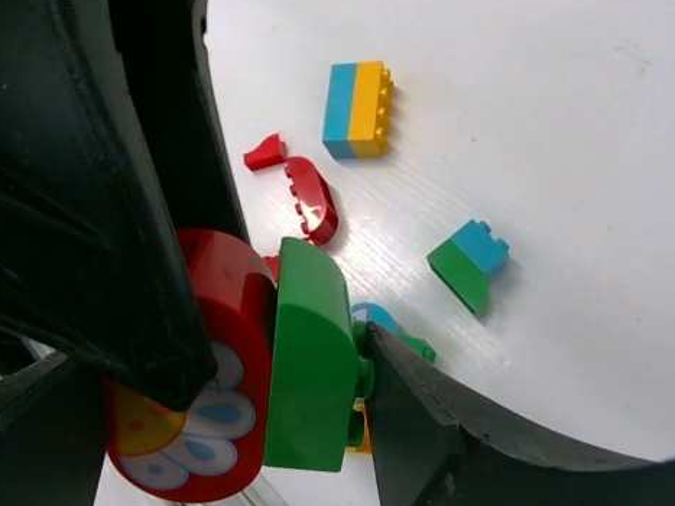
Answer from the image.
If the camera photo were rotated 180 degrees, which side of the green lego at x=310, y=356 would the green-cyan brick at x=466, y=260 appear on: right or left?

left

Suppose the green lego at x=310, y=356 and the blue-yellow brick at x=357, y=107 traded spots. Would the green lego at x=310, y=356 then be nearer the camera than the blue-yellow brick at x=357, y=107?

no

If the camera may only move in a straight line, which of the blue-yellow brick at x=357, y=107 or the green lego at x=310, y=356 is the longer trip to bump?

the blue-yellow brick

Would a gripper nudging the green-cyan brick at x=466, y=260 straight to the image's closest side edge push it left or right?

right

